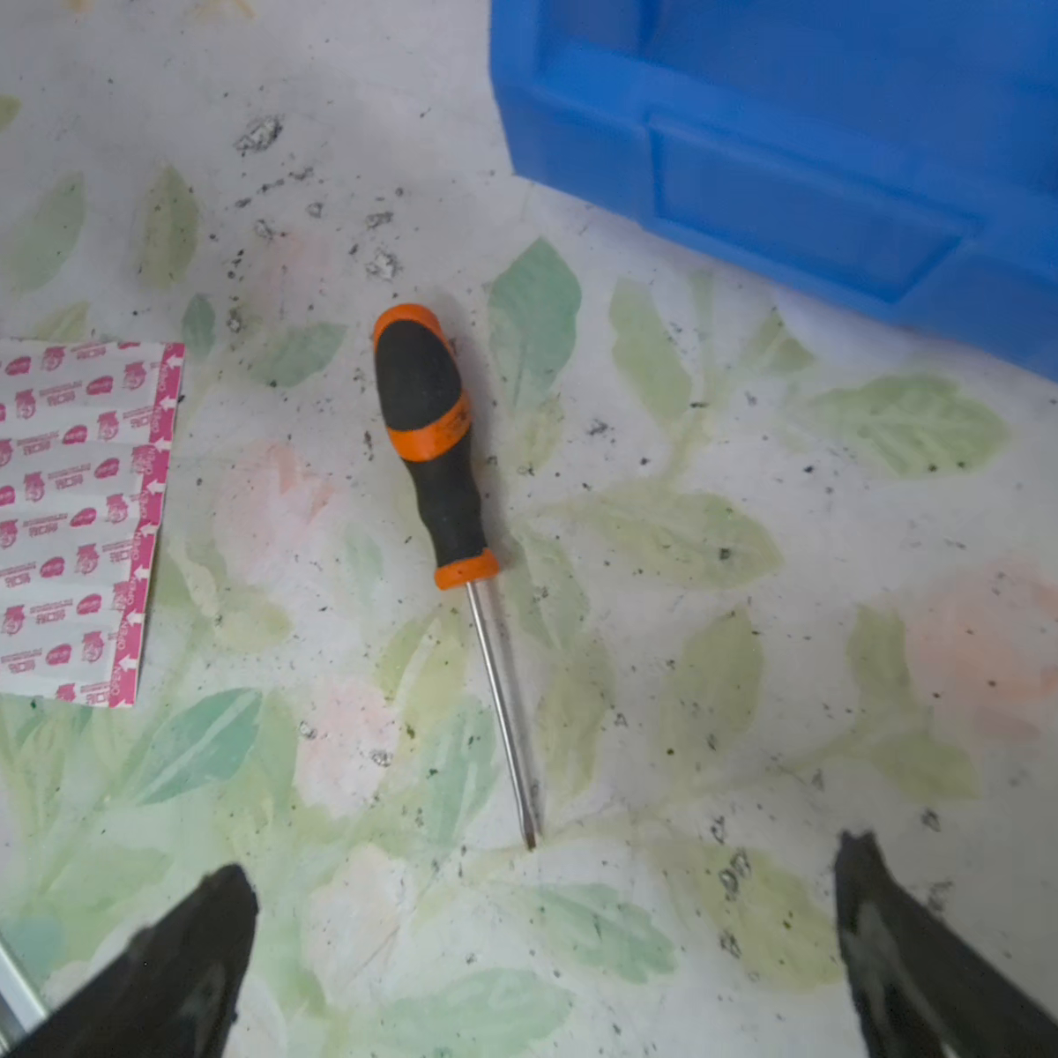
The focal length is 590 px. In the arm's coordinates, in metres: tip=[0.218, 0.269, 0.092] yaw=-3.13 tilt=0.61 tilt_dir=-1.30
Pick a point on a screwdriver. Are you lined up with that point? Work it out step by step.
Screwdriver: pixel (438, 459)
Spot straight below the gripper: (587, 773)
Error right in the picture ≈ -0.039 m
Error up in the picture ≈ 0.083 m
Picture right, in the arm's axes = (cos(yaw), sin(yaw)) = (cos(-3.13), sin(-3.13)) = (-1.000, -0.012)
Picture up, in the arm's axes = (-sin(yaw), cos(yaw)) = (0.012, -1.000)
Move = error right * picture right + error up * picture up = -0.039 * (-1.000, -0.012) + 0.083 * (0.012, -1.000) = (0.040, -0.083) m
New position = tip + move = (0.218, 0.269) + (0.040, -0.083) = (0.258, 0.186) m
Length of the move = sqrt(0.040^2 + (-0.083)^2) = 0.092 m
Lined up (within 0.02 m)? 0.092 >= 0.02, so no
